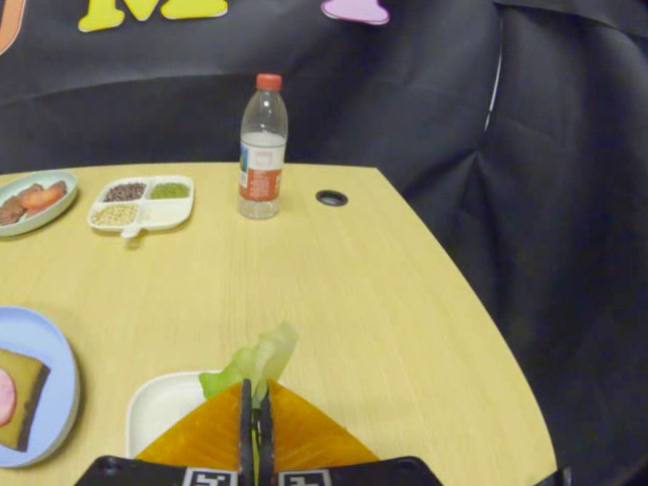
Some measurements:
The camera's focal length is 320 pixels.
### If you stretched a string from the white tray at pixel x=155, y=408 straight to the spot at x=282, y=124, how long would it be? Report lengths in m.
0.392 metres.

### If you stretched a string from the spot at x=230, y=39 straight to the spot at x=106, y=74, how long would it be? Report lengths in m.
0.298 metres.

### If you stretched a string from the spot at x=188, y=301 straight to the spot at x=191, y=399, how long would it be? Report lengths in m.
0.133 metres.

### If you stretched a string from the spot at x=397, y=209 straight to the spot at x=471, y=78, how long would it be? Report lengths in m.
0.516 metres.

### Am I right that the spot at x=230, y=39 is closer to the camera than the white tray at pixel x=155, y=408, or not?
No.

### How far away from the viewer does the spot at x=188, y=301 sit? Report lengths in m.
0.324 metres.

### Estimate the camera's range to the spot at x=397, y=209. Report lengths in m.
0.559 metres.

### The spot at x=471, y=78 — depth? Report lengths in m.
0.675 metres.

